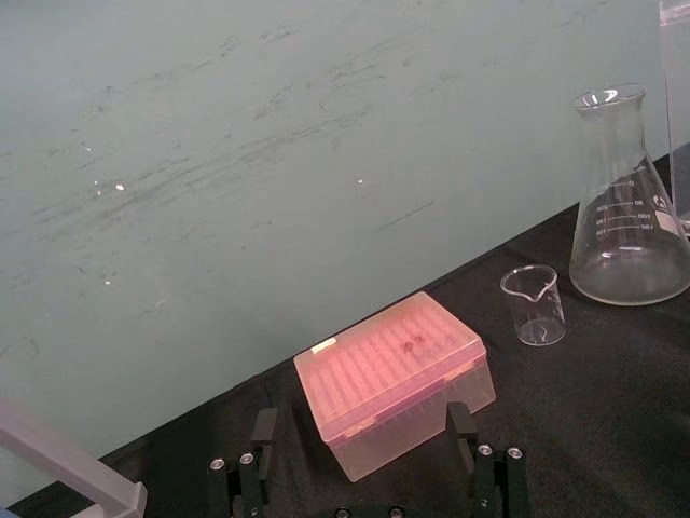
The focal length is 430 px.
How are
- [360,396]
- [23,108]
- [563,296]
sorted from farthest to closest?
[23,108]
[563,296]
[360,396]

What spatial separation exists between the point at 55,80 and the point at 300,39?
29.6 centimetres

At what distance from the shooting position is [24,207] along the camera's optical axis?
20.33 inches

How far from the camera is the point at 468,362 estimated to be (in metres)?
0.267

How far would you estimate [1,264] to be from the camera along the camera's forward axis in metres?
0.527

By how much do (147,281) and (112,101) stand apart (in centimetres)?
23.2

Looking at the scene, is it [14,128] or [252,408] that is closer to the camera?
[252,408]

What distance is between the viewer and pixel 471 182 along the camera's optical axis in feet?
2.289

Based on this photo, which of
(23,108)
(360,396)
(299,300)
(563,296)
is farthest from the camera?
(299,300)

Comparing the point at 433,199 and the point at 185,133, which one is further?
the point at 433,199

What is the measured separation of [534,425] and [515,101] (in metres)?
0.574

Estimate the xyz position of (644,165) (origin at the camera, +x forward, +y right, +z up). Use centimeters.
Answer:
(29.0, 20.2, 6.4)

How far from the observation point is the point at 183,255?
23.22 inches

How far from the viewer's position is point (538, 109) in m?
0.700

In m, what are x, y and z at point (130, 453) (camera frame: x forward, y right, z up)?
(0.401, -0.206, -0.184)

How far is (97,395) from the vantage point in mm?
612

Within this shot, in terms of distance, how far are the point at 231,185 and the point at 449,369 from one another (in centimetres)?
42.3

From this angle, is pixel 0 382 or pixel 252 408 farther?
pixel 0 382

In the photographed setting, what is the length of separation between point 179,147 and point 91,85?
117 mm

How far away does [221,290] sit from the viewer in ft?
2.040

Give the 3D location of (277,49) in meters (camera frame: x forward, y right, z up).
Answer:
(0.554, -0.093, 0.274)

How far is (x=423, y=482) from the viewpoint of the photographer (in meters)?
0.253

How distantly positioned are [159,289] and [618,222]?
546 millimetres
